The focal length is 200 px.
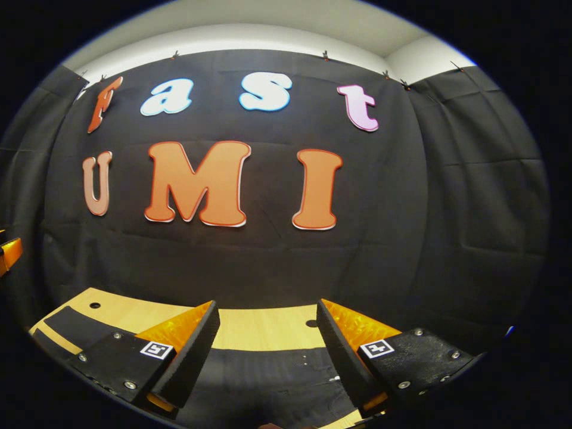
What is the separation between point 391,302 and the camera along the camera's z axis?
30.81 inches

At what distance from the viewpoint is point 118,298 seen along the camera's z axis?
1.574ft

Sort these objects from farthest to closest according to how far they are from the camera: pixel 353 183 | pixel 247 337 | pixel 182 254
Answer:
pixel 353 183, pixel 182 254, pixel 247 337

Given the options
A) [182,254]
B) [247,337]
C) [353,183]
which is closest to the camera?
[247,337]

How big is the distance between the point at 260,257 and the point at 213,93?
2.303ft

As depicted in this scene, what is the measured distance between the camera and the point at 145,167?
510 millimetres

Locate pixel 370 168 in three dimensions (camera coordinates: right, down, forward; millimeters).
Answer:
(351, -213, 710)

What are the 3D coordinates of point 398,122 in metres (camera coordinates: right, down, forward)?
(0.572, -0.511, 0.719)

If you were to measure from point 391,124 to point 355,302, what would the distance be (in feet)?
3.204

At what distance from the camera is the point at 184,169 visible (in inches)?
21.16

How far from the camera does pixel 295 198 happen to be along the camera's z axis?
2.093 ft

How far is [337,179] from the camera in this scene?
67.0 centimetres

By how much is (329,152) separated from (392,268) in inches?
26.62

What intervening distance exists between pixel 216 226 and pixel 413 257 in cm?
91.7

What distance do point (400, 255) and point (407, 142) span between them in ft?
2.013

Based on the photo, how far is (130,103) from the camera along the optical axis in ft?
1.466

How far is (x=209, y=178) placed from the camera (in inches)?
22.04

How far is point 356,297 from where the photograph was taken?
0.776 m

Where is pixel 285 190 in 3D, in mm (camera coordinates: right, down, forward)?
(0, -90, 627)

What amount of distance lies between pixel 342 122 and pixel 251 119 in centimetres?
35.9

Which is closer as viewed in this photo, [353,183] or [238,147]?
[238,147]

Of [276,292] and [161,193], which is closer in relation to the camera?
[161,193]
